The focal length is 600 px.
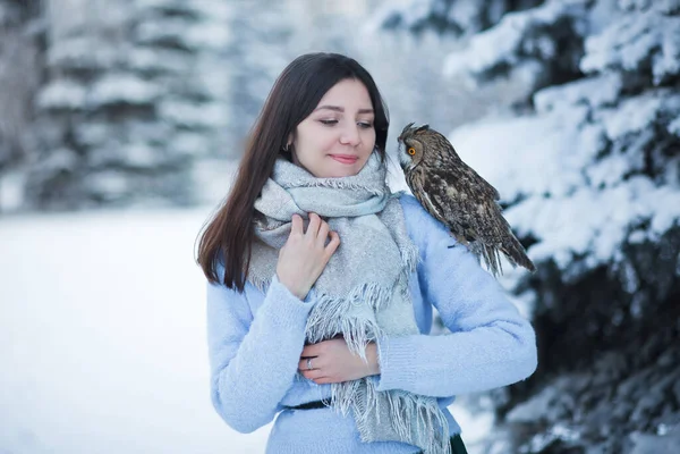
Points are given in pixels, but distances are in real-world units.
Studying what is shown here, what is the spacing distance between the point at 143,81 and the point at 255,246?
49.2ft

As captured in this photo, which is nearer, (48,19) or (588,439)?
(588,439)

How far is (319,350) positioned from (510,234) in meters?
0.71

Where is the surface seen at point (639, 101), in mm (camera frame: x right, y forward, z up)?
(1161, 2324, 485)

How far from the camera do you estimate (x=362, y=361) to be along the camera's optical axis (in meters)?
1.45

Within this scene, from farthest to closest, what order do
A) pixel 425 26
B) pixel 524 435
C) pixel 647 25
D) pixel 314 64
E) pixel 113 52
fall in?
pixel 113 52 > pixel 425 26 > pixel 524 435 > pixel 647 25 > pixel 314 64

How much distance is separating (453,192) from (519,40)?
1385mm

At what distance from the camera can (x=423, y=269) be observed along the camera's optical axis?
5.32 ft

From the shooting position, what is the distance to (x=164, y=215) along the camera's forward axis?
13766mm

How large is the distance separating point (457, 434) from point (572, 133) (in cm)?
146

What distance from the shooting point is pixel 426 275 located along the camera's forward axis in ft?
5.25

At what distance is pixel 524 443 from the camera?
9.11 ft

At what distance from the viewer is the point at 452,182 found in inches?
68.2

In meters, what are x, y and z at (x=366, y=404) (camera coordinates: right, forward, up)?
(0.07, 1.47, -0.44)

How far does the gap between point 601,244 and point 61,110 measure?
15344mm

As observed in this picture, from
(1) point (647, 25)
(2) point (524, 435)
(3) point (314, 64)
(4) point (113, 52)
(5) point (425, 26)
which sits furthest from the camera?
(4) point (113, 52)

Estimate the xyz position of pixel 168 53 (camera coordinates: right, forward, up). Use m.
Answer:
(-4.42, 15.46, 4.45)

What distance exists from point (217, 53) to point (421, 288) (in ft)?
55.4

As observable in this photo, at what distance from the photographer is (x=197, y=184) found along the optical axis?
52.9 feet

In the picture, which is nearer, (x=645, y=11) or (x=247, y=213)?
(x=247, y=213)

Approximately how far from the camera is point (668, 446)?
2115 mm

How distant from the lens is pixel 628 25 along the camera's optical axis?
7.62 feet
